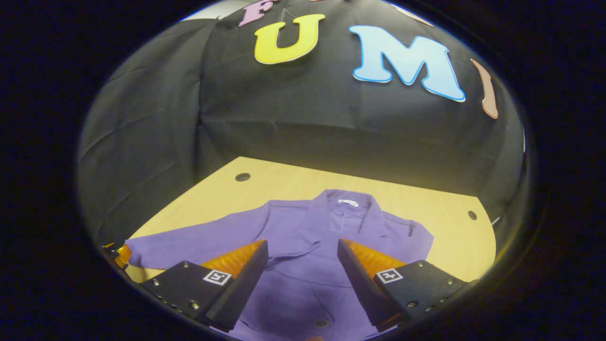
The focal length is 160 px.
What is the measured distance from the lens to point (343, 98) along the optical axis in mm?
387

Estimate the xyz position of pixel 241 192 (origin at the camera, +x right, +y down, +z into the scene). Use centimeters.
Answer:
(-18.5, 6.0, 41.7)

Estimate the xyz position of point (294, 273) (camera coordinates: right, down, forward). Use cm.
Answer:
(-1.8, 19.4, 21.2)

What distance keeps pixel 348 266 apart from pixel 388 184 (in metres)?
0.416

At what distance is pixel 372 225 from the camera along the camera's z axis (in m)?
0.298

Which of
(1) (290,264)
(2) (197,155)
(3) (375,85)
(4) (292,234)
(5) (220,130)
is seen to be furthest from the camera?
(2) (197,155)

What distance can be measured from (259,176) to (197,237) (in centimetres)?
30.0

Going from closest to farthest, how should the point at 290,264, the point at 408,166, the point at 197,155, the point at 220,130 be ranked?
the point at 290,264
the point at 408,166
the point at 220,130
the point at 197,155

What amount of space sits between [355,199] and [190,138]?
33.69 inches

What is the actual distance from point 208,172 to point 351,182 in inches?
30.72

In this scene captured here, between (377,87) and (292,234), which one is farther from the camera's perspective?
(377,87)

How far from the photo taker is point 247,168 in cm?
54.4

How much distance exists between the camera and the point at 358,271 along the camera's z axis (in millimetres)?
84

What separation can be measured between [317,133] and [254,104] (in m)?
0.282

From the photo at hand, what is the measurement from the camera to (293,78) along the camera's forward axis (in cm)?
41.1

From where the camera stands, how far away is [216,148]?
0.683 metres

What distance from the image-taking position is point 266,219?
319mm

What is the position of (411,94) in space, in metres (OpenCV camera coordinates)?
(0.300, -0.254, 0.290)

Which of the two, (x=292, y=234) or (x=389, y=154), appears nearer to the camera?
(x=292, y=234)

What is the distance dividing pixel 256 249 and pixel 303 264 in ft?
0.508

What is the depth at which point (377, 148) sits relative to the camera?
0.420m

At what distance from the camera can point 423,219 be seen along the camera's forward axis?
0.293m

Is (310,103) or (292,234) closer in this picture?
(292,234)
